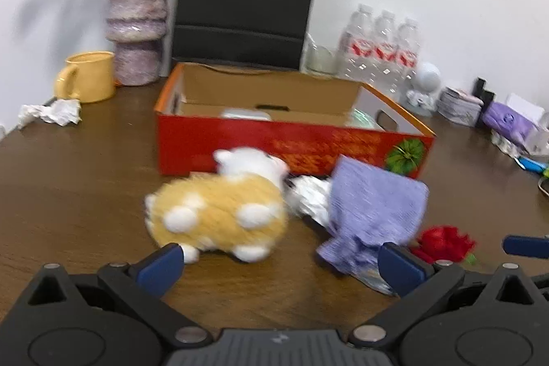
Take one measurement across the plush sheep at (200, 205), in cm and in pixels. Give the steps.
Actual size ≈ 10.7 cm
Opposite edges: (144, 207), (287, 204)
Size in pixels = √((287 - 144)² + (207 - 204)²) = 143 px
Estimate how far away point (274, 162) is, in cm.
28.0
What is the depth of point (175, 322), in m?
0.064
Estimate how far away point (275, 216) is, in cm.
21.3
